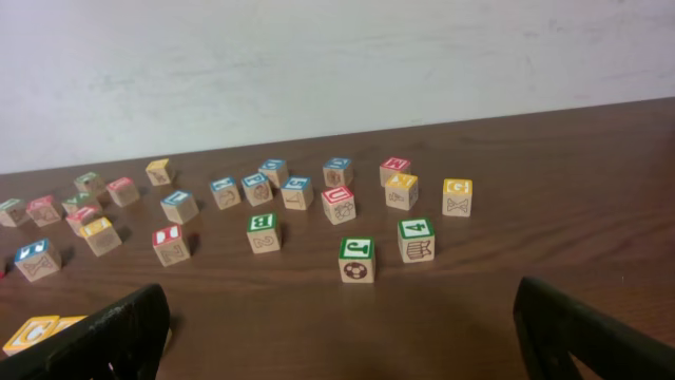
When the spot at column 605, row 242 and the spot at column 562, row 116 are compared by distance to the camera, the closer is the spot at column 605, row 242.
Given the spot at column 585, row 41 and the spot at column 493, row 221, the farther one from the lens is the spot at column 585, row 41.
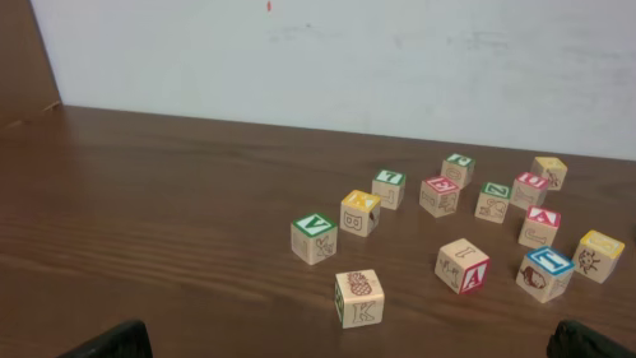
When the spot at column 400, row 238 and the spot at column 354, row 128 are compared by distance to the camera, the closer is the spot at column 400, row 238.
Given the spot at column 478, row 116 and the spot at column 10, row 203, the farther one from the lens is the spot at column 478, row 116.
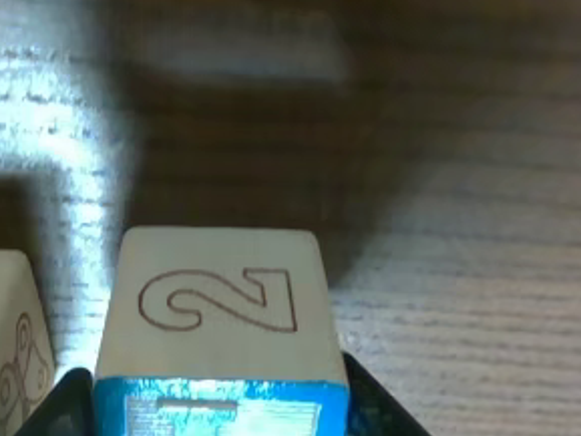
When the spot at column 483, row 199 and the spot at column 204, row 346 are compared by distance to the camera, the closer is the spot at column 204, row 346.
